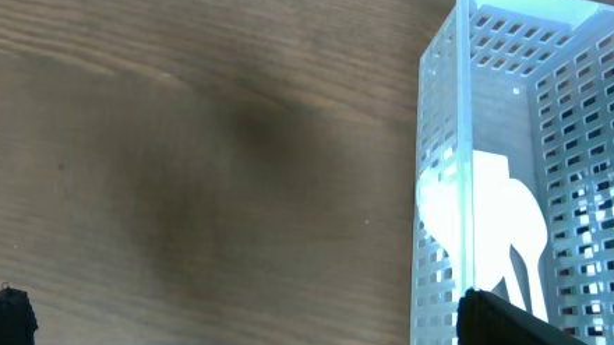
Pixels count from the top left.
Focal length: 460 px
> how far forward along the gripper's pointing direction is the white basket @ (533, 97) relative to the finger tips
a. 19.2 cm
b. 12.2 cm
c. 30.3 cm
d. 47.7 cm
c.
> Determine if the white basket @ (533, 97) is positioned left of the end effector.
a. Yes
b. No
b.
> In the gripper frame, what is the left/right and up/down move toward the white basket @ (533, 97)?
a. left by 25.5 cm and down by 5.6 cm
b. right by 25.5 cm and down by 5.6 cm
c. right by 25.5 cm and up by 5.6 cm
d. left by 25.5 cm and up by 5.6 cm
b.
